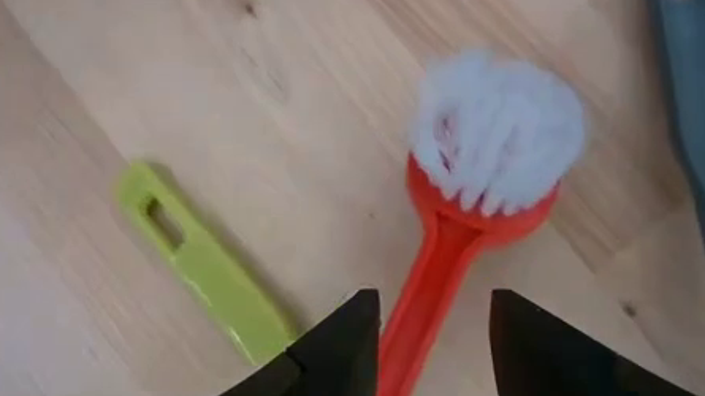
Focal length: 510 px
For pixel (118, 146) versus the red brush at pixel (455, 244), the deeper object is pixel (118, 146).
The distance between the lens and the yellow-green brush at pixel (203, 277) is 16.7 cm.
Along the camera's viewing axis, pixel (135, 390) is 17.7 cm out.
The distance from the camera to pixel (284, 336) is 15.9 cm.
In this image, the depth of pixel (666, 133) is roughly 13.3 cm.
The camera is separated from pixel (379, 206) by 15.4 cm.
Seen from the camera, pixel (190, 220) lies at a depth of 16.7 cm.
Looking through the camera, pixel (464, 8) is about 14.6 cm away.
